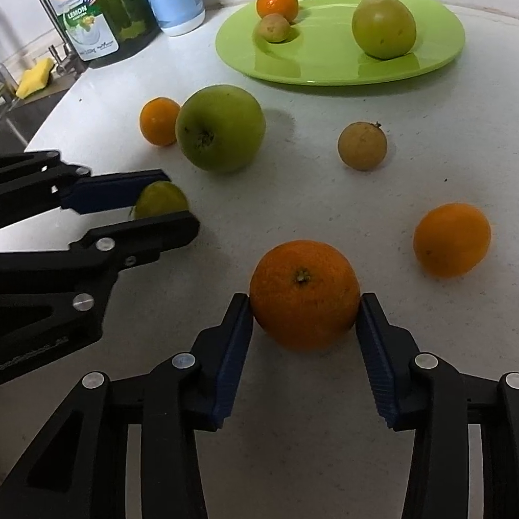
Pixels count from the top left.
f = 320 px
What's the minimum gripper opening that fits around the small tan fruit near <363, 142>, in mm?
26 mm
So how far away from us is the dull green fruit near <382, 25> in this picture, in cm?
18.7 cm
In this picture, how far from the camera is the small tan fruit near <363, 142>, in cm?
15.5 cm
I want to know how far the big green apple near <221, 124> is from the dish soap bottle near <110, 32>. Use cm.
27.8 cm
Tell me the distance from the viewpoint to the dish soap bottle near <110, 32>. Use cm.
27.0 cm
